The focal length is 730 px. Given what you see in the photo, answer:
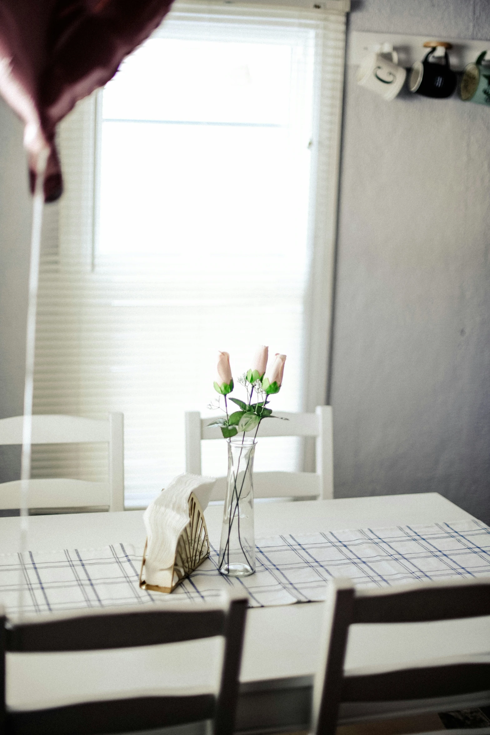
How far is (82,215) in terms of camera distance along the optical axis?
2385 mm

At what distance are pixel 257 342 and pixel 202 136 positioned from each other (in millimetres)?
729

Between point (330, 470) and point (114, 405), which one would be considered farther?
point (114, 405)

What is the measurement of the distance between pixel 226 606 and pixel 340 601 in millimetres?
132

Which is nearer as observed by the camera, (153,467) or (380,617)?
(380,617)

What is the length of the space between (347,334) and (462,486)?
2.58ft

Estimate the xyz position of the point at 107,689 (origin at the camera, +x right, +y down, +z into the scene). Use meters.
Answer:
(-0.17, 0.41, 0.93)

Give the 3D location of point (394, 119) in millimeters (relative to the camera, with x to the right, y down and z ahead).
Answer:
(532, -880, 2605)

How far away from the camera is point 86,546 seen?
4.61ft

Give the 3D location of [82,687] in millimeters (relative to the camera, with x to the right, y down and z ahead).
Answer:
(-208, 409, 938)

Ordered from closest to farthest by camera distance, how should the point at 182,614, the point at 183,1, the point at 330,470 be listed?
the point at 182,614, the point at 330,470, the point at 183,1

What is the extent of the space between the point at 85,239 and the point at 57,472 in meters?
0.78

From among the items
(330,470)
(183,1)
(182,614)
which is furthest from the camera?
(183,1)

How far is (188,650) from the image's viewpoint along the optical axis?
103cm

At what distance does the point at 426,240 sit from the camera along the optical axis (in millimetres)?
2721

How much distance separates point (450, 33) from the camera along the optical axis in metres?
2.61

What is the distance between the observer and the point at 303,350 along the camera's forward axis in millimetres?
2652

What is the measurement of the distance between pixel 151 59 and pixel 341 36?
2.14ft

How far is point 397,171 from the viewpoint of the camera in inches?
104

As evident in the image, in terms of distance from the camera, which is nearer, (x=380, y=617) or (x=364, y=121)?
(x=380, y=617)

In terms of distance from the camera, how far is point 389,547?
1.46 m

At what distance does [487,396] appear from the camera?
9.40ft

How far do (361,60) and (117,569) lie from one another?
1.97 meters
